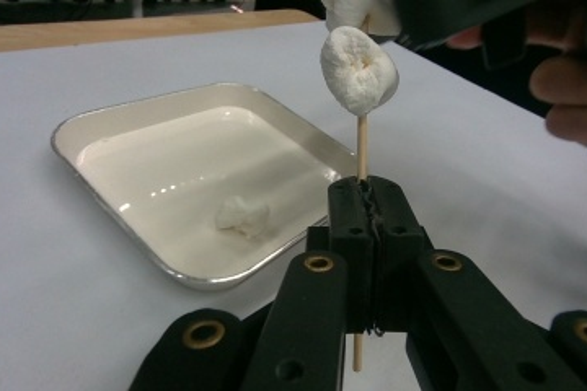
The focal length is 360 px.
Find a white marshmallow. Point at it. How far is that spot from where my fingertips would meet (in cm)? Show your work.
Where the fingertips would meet: at (359, 202), depth ≈ 11.2 cm
White marshmallow: at (359, 70), depth ≈ 10.9 cm
Forward = object depth - fingertip depth = 10.9 - 11.2 = -0.3 cm
Right of the fingertips ≈ 0.0 cm
Down from the fingertips ≈ -4.1 cm
Distance = sqrt(forward^2 + right^2 + down^2) = sqrt((-0.3)^2 + 0.0^2 + (-4.1)^2) = 4.1 cm
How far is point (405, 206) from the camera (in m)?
0.091
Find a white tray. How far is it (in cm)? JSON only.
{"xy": [170, 152], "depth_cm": 23.4}
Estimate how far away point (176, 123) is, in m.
0.258
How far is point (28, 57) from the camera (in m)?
0.273
